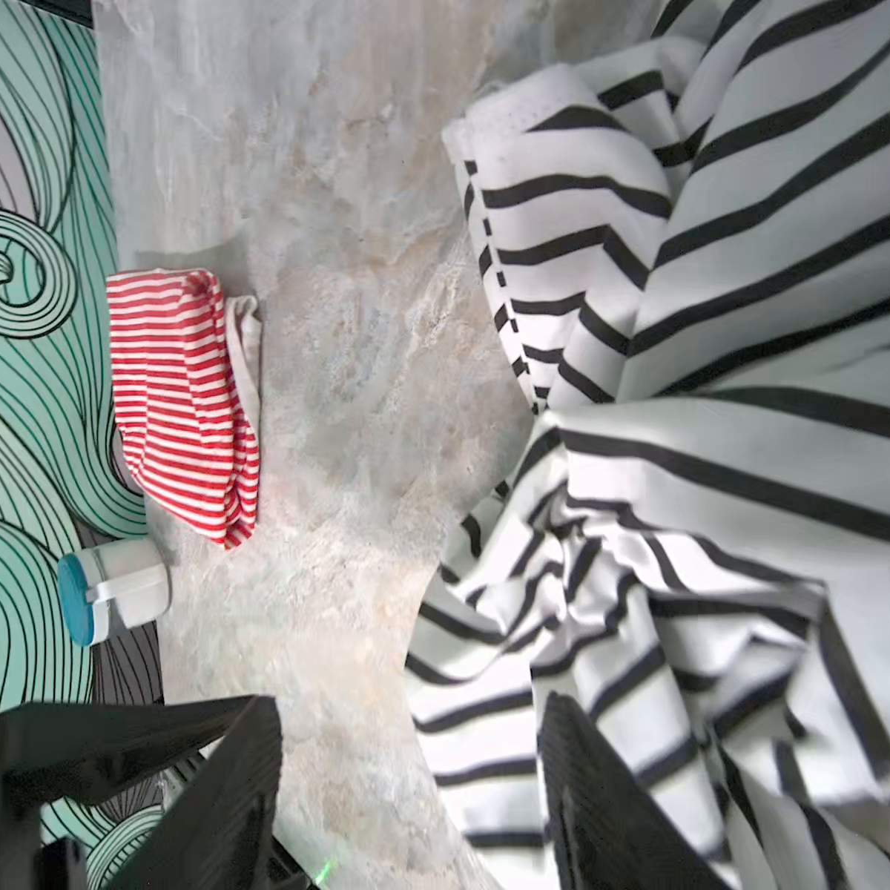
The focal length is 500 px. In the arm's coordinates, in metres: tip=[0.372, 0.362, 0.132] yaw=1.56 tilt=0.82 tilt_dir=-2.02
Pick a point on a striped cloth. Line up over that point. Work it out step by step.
Striped cloth: at (184, 397)
Spot straight below the gripper: (589, 583)
Error right in the picture ≈ -0.316 m
Error up in the picture ≈ 0.037 m
Picture right, in the arm's axes = (cos(yaw), sin(yaw)) = (cos(1.56), sin(1.56)) = (0.011, 1.000)
Picture up, in the arm's axes = (-sin(yaw), cos(yaw)) = (-1.000, 0.011)
Move = error right · picture right + error up · picture up = -0.316 · (0.011, 1.000) + 0.037 · (-1.000, 0.011) = (-0.040, -0.316) m
Target = tip + move = (0.372, 0.362) + (-0.040, -0.316) = (0.332, 0.046) m
Length of the move = √((-0.040)² + (-0.316)²) = 0.319 m
Lined up already (within 0.02 m)? 0.319 ≥ 0.02, so no
